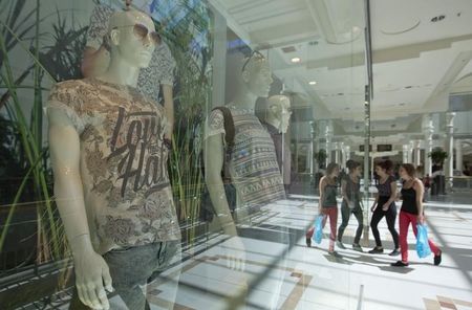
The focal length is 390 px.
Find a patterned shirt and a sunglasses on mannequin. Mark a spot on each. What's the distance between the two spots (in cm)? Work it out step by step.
Patterned shirt: pixel (120, 162), depth ~ 129.8 cm
Sunglasses on mannequin: pixel (144, 32), depth ~ 136.8 cm
Gap across the image ~ 46.5 cm
Depth gap = 136.8 - 129.8 = 7.0 cm
Distance = sqrt(gap across the image**2 + depth gap**2) = sqrt(46.5**2 + 7.0**2) = 47.0 cm
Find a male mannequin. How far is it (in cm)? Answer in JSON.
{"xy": [245, 151], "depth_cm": 201.4}
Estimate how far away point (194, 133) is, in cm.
188.4
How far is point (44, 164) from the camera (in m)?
1.203
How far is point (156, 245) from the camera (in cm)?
138.1
